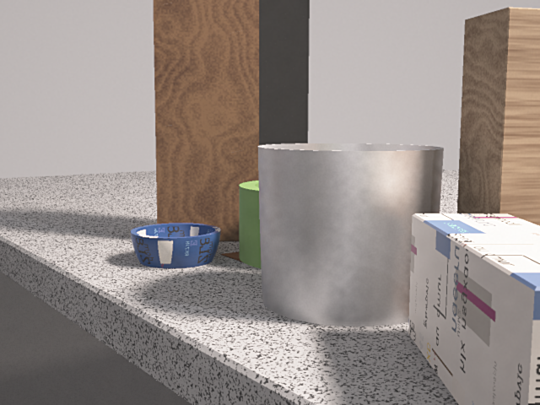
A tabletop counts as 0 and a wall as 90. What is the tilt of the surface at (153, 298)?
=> 0°
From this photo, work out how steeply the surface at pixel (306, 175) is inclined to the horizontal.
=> 89°
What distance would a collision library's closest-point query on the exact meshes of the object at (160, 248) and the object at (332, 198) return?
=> 64 mm
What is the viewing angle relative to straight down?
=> 83°
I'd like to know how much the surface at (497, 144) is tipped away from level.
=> 90°
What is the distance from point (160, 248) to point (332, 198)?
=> 149 mm
